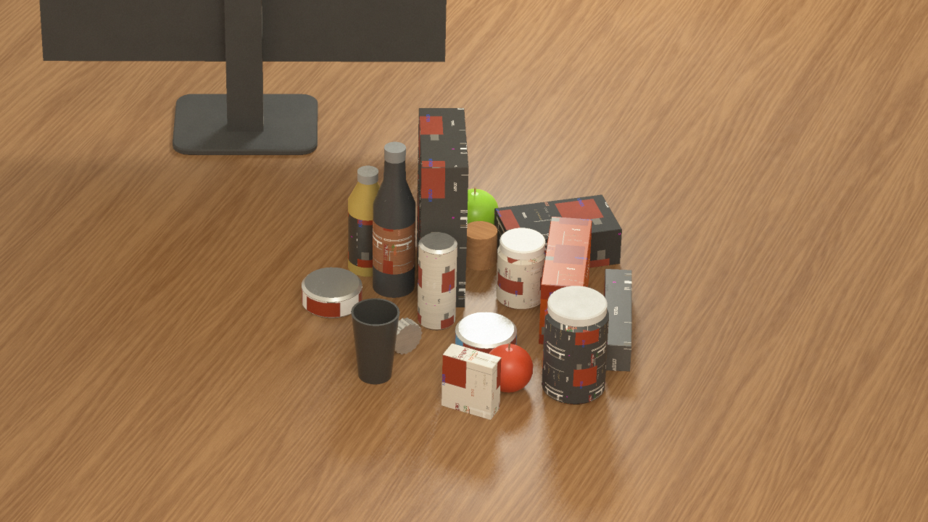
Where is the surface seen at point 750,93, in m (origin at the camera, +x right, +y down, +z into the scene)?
(0.452, -0.265, 4.884)

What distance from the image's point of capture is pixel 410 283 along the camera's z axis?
172.65 inches

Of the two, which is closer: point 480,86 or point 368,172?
point 368,172

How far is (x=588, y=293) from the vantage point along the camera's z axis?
13.608 feet

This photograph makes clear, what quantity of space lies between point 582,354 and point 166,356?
580mm

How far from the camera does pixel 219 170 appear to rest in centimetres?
465.7

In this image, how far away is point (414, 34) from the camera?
4680mm

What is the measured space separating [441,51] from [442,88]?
7.16 inches

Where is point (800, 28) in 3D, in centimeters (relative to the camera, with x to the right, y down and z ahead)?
(54.9, -38.0, 506.1)

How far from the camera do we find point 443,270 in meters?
4.260

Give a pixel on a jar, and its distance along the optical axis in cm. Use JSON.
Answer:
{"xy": [575, 345], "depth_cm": 411.9}

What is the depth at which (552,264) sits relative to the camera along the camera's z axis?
4281 mm

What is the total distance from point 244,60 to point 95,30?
0.750ft

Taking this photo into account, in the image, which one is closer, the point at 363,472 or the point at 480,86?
the point at 363,472

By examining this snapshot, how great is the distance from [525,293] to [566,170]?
0.390m

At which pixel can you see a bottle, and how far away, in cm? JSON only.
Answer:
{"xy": [362, 221], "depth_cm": 437.7}

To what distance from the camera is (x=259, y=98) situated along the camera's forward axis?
15.431ft

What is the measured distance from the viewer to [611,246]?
4.447 m
